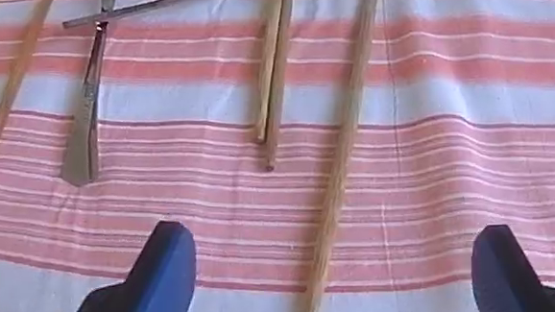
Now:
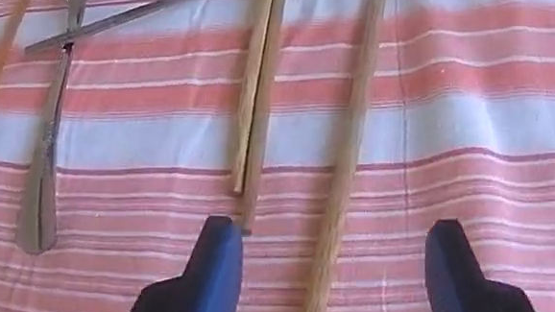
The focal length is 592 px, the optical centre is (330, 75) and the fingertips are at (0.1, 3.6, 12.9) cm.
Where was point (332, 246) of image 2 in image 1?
[340, 181]
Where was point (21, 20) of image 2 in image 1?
[51, 3]
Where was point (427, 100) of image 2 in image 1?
[412, 81]
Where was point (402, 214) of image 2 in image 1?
[395, 160]
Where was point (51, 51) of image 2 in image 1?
[85, 28]
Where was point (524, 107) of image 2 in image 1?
[489, 90]
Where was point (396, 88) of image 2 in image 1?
[386, 72]
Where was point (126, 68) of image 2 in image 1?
[155, 46]
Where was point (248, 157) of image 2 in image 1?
[268, 116]
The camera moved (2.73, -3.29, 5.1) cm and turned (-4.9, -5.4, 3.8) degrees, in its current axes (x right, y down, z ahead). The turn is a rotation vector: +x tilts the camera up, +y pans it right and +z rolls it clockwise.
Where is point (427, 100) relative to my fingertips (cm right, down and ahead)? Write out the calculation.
In image 1: (412, 81)
Lens distortion: small
Without the rotation = (412, 81) rotated by (4.9, 5.4, -3.8) degrees = (469, 22)
Parallax in y = 22 - 100 = -78 px
Pixels from centre = 22 - 75 = -53 px
Depth = (focal length · move down - pixels from centre · move ahead) / parallax = (592 · (-3.29) - (-53) · 5.1) / (-78) = (-1947.68 - (-270.3)) / (-78) = -1677.38 / (-78) = 21.5 cm
Right of the camera = (x - centre x) · depth / focal length = (427 - 330) · 21.5 / 592 = 3.5 cm
Down from the camera = (y - centre y) · depth / focal length = (100 - 75) · 21.5 / 592 = 0.9 cm
Offset = (right, down, depth) - fingertips = (3.5, 0.9, 21.5) - (0.1, 3.6, 12.9) = (3.4, -2.7, 8.6) cm
Between the fingers? no
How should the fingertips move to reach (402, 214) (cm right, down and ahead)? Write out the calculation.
In image 1: (395, 160)
Lens distortion: small
Without the rotation = (395, 160) rotated by (4.9, 5.4, -3.8) degrees = (455, 103)
Parallax in y = 103 - 214 = -111 px
Pixels from centre = 103 - 75 = 28 px
Depth = (focal length · move down - pixels from centre · move ahead) / parallax = (592 · (-3.29) - 28 · 5.1) / (-111) = (-1947.68 - 142.8) / (-111) = -2090.48 / (-111) = 18.8 cm
Right of the camera = (x - centre x) · depth / focal length = (402 - 330) · 18.8 / 592 = 2.3 cm
Down from the camera = (y - centre y) · depth / focal length = (214 - 75) · 18.8 / 592 = 4.4 cm
Offset = (right, down, depth) - fingertips = (2.3, 4.4, 18.8) - (0.1, 3.6, 12.9) = (2.2, 0.8, 5.9) cm
Between the fingers? no
